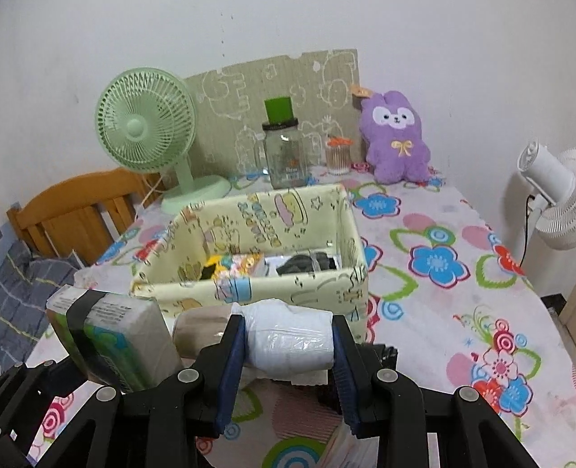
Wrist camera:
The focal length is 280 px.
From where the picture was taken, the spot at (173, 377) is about 71 mm away.
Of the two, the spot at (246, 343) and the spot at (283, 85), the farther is the spot at (283, 85).
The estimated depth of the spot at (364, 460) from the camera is 144 mm.
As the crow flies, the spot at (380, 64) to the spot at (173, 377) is 672 mm.
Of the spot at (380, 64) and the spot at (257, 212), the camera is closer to the spot at (257, 212).
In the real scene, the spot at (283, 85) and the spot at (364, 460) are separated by 669 mm, point to point.
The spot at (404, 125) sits 493 mm from the camera.
